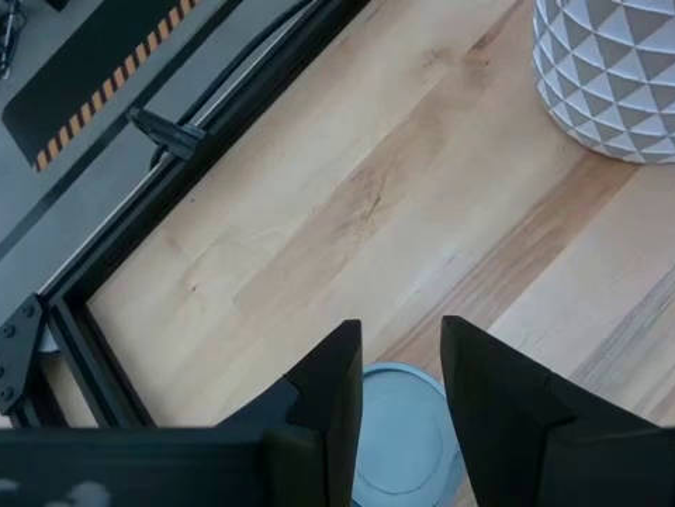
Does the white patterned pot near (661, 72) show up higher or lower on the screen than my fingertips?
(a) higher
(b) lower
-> a
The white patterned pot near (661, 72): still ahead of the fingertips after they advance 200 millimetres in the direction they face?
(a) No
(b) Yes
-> a
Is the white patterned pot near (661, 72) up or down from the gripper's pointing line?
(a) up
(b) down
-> a
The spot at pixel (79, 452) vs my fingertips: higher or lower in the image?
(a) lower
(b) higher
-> a
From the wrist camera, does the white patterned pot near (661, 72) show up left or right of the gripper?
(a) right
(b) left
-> a
